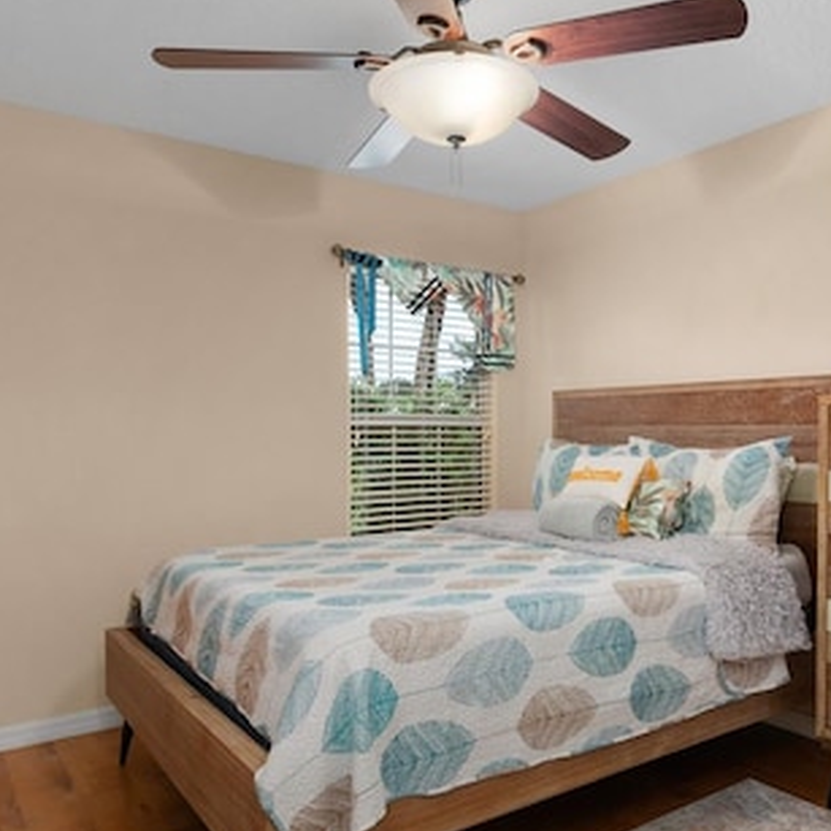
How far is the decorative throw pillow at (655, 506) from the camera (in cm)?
301.6
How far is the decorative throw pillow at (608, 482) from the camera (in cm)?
316.2
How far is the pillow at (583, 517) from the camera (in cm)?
302.3
